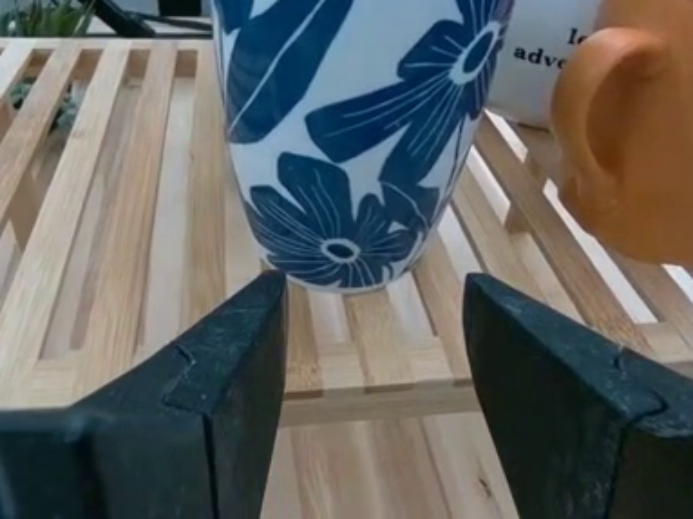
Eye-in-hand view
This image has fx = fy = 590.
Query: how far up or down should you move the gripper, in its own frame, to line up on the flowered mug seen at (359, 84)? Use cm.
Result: up 3.1
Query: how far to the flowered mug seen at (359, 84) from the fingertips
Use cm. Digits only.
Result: 5.6
